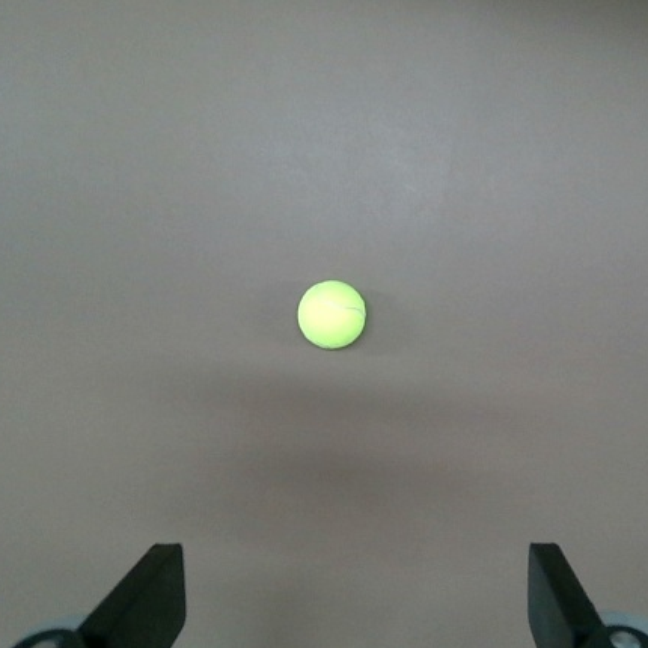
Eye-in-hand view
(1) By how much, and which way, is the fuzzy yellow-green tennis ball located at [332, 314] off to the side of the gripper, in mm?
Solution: Left: 49 mm.
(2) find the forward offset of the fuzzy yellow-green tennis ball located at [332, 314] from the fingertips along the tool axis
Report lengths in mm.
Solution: 392 mm.
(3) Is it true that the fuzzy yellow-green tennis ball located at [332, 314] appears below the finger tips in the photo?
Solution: No.
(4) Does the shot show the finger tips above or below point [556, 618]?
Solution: Above.
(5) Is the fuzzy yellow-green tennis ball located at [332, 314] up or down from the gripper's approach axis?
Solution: Up.
